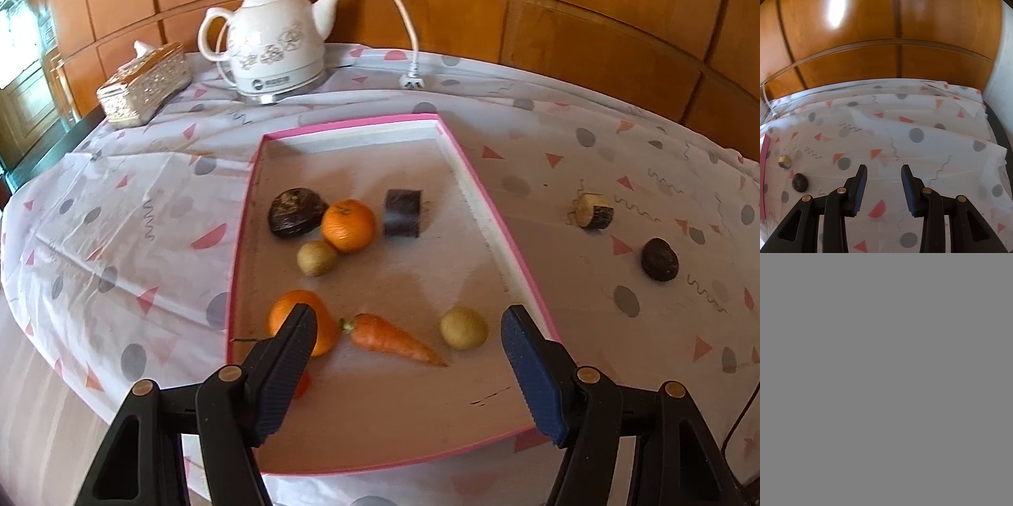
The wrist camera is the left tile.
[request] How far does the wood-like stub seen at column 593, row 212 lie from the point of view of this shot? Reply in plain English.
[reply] It's 0.257 m away.
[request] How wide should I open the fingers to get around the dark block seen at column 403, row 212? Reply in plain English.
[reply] That'd be about 0.027 m.
